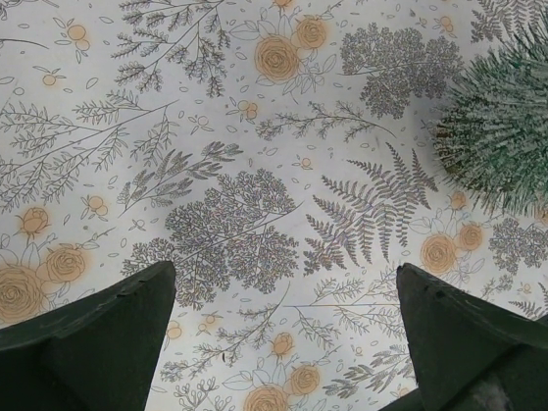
[request] I need the depth offset of the spot at 284,340 relative to the spot at 472,376, please. Round it. Use a full sentence.
[reply] The offset in depth of the spot at 284,340 relative to the spot at 472,376 is 25 cm.
[request] I need the depth offset of the spot at 374,184 relative to the spot at 78,372, please. Round it. Use a full sentence.
[reply] The offset in depth of the spot at 374,184 relative to the spot at 78,372 is 27 cm.
[request] I need the depth offset of the spot at 452,255 relative to the spot at 108,247, please. Round it. Use a full sentence.
[reply] The offset in depth of the spot at 452,255 relative to the spot at 108,247 is 7 cm.
[request] Tell me the distance from the viewpoint to the spot at 500,229. Round it. Use a full sentence.
[reply] In camera coordinates, the spot at 500,229 has a depth of 38 cm.
